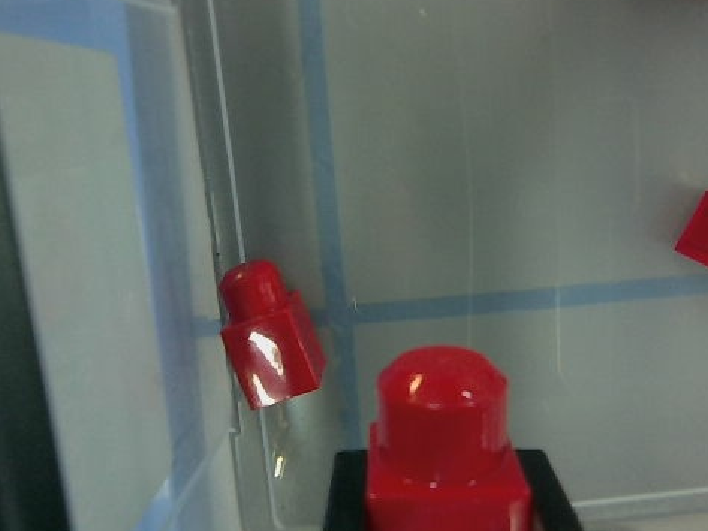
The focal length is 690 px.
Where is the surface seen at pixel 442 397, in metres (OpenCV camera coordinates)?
(0.017, 0.026, 0.135)

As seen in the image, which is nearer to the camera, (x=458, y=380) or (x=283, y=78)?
(x=458, y=380)

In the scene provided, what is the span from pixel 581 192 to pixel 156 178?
0.187 m

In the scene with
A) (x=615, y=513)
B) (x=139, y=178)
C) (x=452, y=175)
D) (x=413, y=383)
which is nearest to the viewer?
(x=413, y=383)

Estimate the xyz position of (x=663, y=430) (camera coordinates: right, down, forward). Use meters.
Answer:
(0.150, 0.080, 0.333)

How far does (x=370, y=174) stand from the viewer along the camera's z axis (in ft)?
1.014

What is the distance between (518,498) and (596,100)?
0.219m

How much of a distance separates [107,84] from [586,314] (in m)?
0.231

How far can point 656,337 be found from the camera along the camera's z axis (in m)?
0.324

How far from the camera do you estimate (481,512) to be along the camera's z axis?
0.435 feet

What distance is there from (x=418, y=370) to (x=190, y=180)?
196 millimetres

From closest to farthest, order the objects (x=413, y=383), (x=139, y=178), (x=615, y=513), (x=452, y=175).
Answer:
(x=413, y=383)
(x=139, y=178)
(x=452, y=175)
(x=615, y=513)

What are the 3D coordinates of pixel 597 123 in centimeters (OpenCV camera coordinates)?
(10.9, -6.3, 30.3)

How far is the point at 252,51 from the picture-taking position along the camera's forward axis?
299 mm

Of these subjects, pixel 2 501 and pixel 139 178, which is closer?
pixel 2 501

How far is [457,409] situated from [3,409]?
9.6 centimetres

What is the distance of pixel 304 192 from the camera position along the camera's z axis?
0.311 meters

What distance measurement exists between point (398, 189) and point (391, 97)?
0.040 m

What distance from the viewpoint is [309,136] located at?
0.306 m

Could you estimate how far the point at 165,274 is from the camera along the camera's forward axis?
0.303m

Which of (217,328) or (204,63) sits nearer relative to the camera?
(204,63)

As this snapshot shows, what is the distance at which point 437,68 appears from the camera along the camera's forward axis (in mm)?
299

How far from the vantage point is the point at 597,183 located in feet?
1.014
